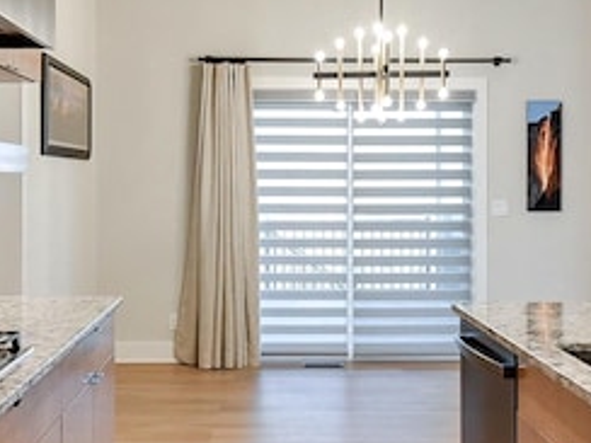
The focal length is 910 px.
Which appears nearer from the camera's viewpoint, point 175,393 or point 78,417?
point 78,417

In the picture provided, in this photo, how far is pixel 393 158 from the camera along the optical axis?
6789 mm

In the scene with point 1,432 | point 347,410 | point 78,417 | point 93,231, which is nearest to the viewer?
point 1,432

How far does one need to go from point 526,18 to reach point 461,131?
0.92 metres

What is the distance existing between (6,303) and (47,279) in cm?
202

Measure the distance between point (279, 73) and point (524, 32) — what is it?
1784mm

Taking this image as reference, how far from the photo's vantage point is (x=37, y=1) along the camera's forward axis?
2474 mm

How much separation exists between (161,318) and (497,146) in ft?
8.98

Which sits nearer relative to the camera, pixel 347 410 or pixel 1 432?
pixel 1 432

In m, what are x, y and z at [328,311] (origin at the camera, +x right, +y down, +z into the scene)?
(0.23, 0.66, 6.77)

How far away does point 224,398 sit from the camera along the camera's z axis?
5582 mm

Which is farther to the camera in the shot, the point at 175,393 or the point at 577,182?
the point at 577,182

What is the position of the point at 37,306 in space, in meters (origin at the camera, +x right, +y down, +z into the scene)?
(-0.89, 0.29, 3.09)

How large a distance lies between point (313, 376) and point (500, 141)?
2.18 m

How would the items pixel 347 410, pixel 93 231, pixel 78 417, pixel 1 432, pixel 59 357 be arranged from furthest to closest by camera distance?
1. pixel 93 231
2. pixel 347 410
3. pixel 78 417
4. pixel 59 357
5. pixel 1 432

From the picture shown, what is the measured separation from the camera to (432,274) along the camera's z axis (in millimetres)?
6855

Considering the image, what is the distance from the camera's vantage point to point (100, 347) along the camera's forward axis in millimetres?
3030

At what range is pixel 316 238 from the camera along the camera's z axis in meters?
6.76

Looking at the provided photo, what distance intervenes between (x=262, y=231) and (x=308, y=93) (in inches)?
41.6

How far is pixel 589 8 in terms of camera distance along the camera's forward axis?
22.1 feet

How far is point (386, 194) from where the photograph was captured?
6.79 m

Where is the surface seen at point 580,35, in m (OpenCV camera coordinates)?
(2.03, -1.34, 6.73)

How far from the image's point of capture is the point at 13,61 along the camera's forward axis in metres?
2.85
